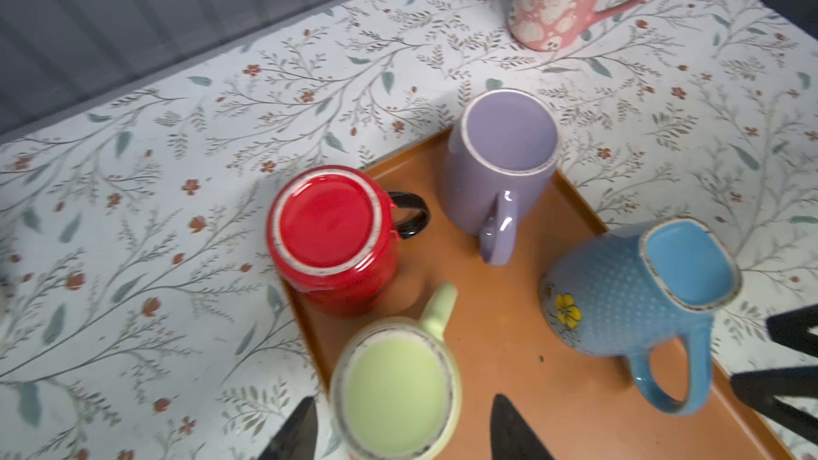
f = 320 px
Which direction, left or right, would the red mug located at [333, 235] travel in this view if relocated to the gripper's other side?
Right.
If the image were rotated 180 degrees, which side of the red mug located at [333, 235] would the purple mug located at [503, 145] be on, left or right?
Left.
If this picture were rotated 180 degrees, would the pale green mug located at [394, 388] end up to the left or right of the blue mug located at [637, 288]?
Right.
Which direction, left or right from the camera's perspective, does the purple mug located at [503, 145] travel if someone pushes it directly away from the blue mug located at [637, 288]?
Left.
